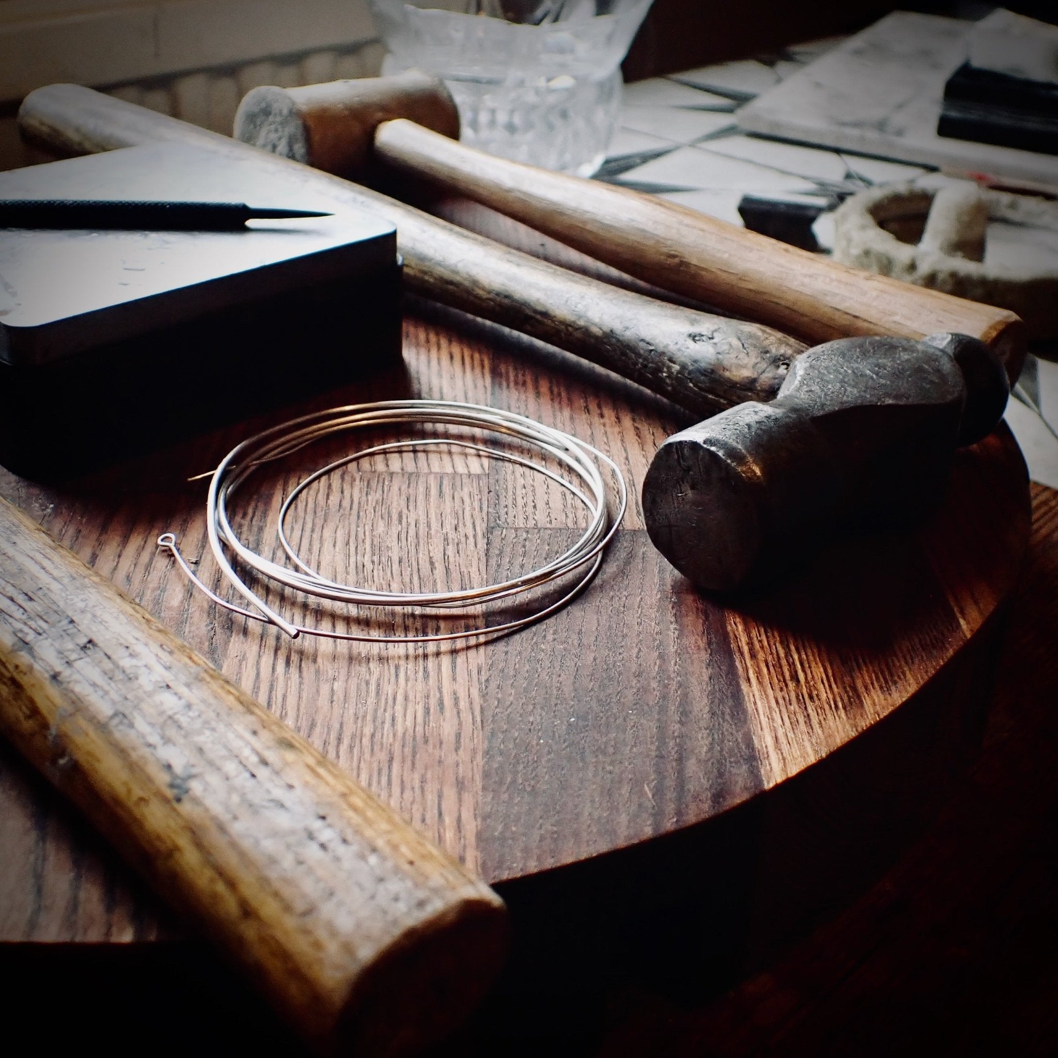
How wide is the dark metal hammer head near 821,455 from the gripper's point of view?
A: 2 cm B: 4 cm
B
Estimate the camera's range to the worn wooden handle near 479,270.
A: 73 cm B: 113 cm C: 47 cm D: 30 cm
C
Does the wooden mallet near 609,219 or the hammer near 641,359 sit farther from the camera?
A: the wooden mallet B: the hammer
A
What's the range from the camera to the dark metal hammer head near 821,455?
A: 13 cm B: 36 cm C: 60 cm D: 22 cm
B
